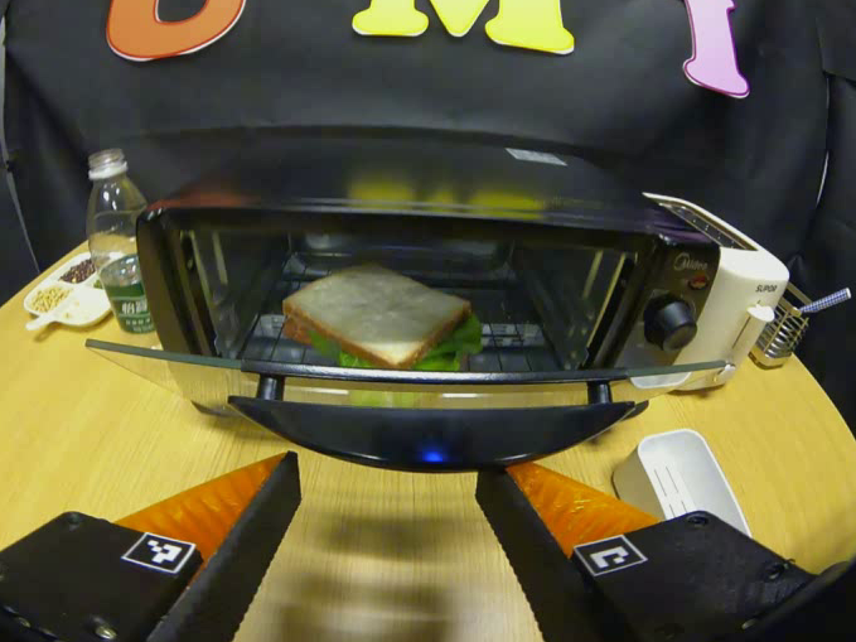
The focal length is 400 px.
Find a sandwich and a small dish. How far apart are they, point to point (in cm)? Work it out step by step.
Sandwich: at (377, 315), depth ≈ 28.2 cm
Small dish: at (76, 299), depth ≈ 37.6 cm
Difference in the image plane ≈ 37.9 cm
Depth difference = 37.6 − 28.2 = 9.4 cm
Distance = √(difference in the image plane² + depth difference²) = √(37.9² + 9.4²) = 39.0 cm
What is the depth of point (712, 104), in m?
0.49
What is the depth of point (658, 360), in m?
0.23
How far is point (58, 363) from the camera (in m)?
0.30
